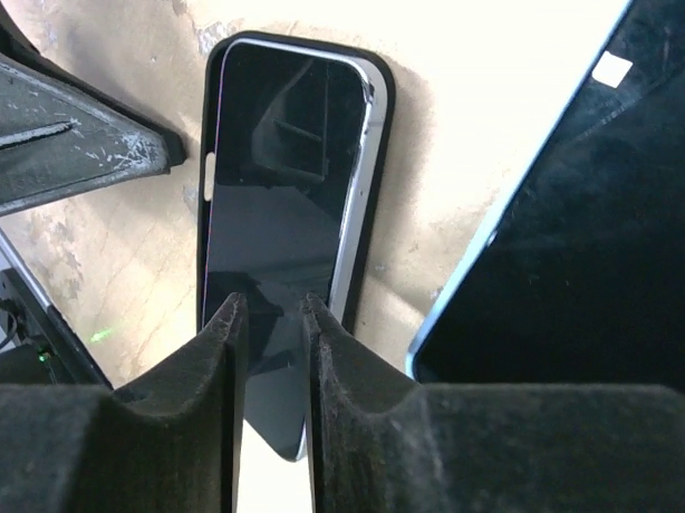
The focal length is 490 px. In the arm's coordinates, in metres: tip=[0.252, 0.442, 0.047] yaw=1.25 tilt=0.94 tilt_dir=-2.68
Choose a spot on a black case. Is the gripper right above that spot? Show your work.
Black case: pixel (212, 75)
Where the gripper would land: (318, 285)
Offset right in the image ≈ -0.050 m
Offset up in the image ≈ 0.070 m
Image right, in the arm's axes = (cos(yaw), sin(yaw)) = (cos(1.25), sin(1.25)) = (0.315, 0.949)
Image up, in the arm's axes = (-sin(yaw), cos(yaw)) = (-0.949, 0.315)
Move = offset right × image right + offset up × image up = -0.050 × (0.315, 0.949) + 0.070 × (-0.949, 0.315) = (-0.082, -0.025) m
New position = tip + move = (0.252, 0.442) + (-0.082, -0.025) = (0.170, 0.417) m
Length of the move = √((-0.082)² + (-0.025)²) = 0.086 m
Lined up (within 0.02 m)? 0.086 ≥ 0.02, so no
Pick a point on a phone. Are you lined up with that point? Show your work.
Phone: pixel (300, 99)
Where the gripper would land: (318, 285)
Offset right in the image ≈ -0.007 m
Offset up in the image ≈ 0.061 m
Image right, in the arm's axes = (cos(yaw), sin(yaw)) = (cos(1.25), sin(1.25)) = (0.315, 0.949)
Image up, in the arm's axes = (-sin(yaw), cos(yaw)) = (-0.949, 0.315)
Move = offset right × image right + offset up × image up = -0.007 × (0.315, 0.949) + 0.061 × (-0.949, 0.315) = (-0.060, 0.013) m
New position = tip + move = (0.252, 0.442) + (-0.060, 0.013) = (0.192, 0.455) m
Length of the move = √((-0.060)² + 0.013²) = 0.061 m
Lined up (within 0.02 m)? 0.061 ≥ 0.02, so no
